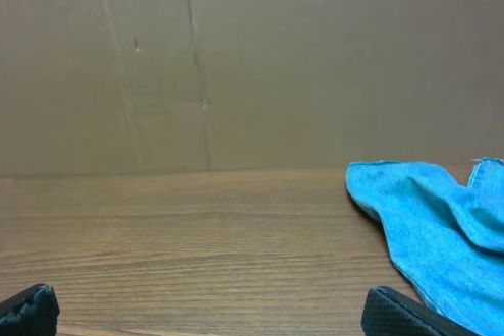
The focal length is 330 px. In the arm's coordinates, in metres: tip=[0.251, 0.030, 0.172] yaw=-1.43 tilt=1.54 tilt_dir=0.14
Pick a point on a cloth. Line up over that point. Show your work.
Cloth: at (460, 229)
Spot straight below the gripper: below the picture
Error right in the picture ≈ 0.262 m
Error up in the picture ≈ 0.233 m
Picture right, in the arm's axes = (cos(yaw), sin(yaw)) = (cos(-1.43), sin(-1.43)) = (0.140, -0.990)
Picture up, in the arm's axes = (-sin(yaw), cos(yaw)) = (0.990, 0.140)
Move = error right * picture right + error up * picture up = 0.262 * (0.140, -0.990) + 0.233 * (0.990, 0.140) = (0.267, -0.227) m
New position = tip + move = (0.251, 0.030) + (0.267, -0.227) = (0.518, -0.197) m
Distance to move = sqrt(0.267^2 + (-0.227)^2) = 0.350 m
Lined up before moving (within 0.02 m)? 0.350 >= 0.02, so no
